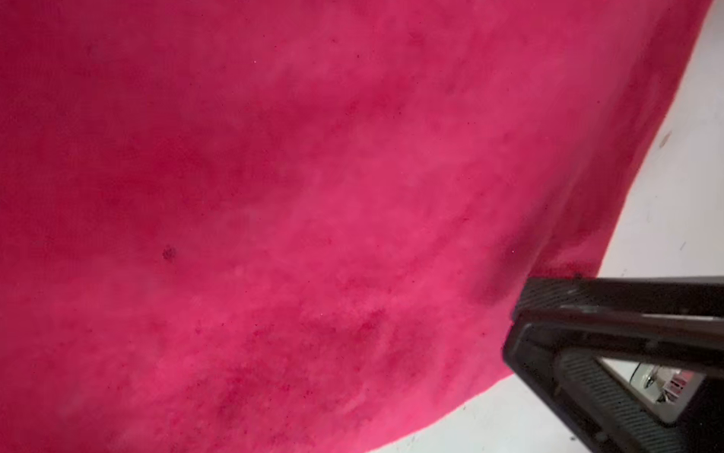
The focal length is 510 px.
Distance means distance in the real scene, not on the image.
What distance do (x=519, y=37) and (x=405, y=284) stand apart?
0.178 ft

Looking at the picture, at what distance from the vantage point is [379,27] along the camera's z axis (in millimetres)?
88

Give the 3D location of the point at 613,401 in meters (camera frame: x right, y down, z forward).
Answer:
(0.067, 0.045, 0.143)

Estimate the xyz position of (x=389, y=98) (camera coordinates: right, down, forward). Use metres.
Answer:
(0.004, -0.020, 0.094)

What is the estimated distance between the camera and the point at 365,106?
0.299ft

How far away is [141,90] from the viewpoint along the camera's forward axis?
68mm

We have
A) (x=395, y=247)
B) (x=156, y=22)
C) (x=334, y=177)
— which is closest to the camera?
(x=156, y=22)

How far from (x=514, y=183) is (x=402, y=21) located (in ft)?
0.20

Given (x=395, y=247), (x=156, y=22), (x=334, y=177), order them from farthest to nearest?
(x=395, y=247), (x=334, y=177), (x=156, y=22)

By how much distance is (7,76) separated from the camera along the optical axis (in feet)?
0.19

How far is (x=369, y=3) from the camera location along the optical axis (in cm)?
8.5

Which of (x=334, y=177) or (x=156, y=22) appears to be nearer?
(x=156, y=22)

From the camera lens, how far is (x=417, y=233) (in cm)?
11.9

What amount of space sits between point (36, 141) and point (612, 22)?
0.13m

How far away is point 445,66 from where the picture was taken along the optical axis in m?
0.10

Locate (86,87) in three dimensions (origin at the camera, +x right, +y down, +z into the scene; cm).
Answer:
(-3.6, -1.7, 6.4)

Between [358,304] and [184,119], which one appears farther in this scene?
[358,304]

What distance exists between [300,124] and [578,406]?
0.363 ft

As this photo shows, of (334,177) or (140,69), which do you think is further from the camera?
(334,177)

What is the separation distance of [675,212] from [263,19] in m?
0.30

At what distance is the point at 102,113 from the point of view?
0.07 meters

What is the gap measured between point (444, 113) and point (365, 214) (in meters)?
0.02

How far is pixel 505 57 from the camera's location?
110 millimetres
